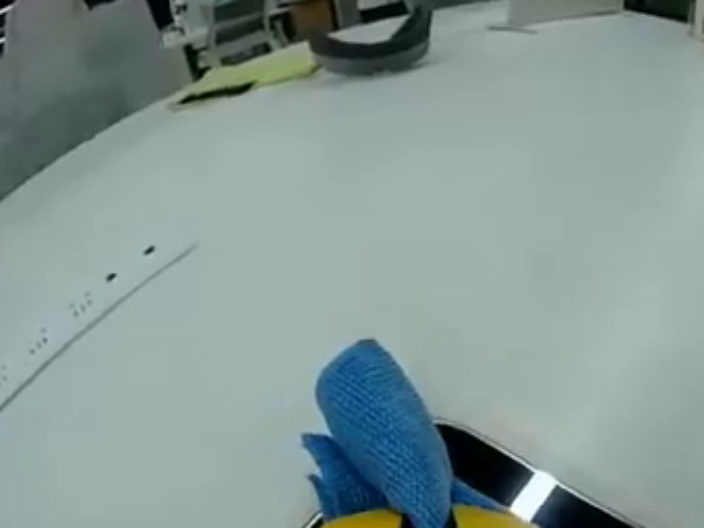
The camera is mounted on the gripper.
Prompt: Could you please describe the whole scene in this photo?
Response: A large white tabletop fills most of the view, with a blue cloth held between yellow gripper tips over a glossy black item at the bottom. A white piece with small dark holes lies on the left, and a yellow-green item and a dark curved object sit near the far edge. Some cluttered equipment is visible in the background beyond the table.

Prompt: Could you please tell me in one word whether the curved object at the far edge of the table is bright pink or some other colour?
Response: Dark

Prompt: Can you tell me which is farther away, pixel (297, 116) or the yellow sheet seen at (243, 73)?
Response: It would be the yellow sheet seen at (243, 73).

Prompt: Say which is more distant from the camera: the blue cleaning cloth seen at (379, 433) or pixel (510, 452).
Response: Pixel (510, 452) is deeper.

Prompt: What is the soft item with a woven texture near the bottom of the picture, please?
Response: It is a folded cloth.

